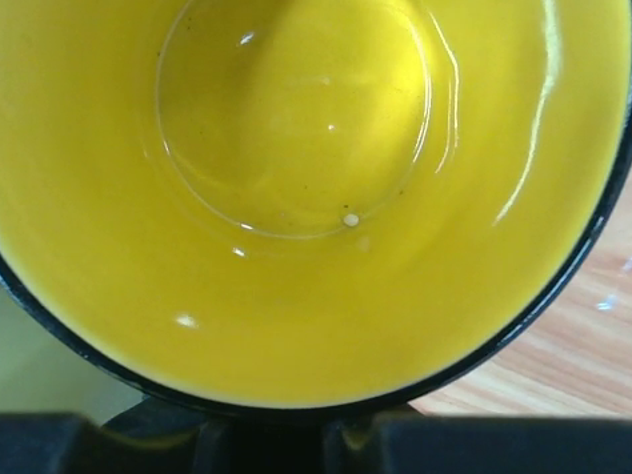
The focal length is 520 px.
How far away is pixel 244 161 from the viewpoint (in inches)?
5.97

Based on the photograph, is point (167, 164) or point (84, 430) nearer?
point (84, 430)

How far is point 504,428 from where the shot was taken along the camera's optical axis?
0.107ft

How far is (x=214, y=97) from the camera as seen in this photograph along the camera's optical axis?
0.15m

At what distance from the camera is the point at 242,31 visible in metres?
0.15

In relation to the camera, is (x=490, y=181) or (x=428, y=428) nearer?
(x=428, y=428)

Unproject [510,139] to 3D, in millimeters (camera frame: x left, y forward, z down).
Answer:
(-41, 111, -21)

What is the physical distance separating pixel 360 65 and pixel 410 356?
95 millimetres

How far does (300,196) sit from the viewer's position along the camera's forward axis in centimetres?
15.4

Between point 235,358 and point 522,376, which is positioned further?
point 522,376

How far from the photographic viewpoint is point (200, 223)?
14.0cm

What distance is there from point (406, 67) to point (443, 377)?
10.0 centimetres

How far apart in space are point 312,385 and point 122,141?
0.251ft

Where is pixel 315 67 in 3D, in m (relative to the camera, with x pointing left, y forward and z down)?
(0.000, 0.152, -0.049)

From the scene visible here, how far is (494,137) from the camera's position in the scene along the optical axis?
0.381ft

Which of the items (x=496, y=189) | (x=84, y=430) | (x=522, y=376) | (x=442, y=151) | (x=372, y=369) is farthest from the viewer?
(x=522, y=376)

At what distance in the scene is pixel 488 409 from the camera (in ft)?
0.70

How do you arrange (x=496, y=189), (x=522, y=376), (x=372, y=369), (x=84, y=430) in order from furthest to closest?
(x=522, y=376)
(x=496, y=189)
(x=372, y=369)
(x=84, y=430)

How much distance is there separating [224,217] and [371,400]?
0.08 m

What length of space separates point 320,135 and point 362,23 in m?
0.03

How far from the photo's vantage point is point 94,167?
111 mm

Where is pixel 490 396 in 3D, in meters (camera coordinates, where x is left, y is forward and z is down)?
(-0.072, 0.210, 0.066)

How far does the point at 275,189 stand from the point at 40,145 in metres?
0.07
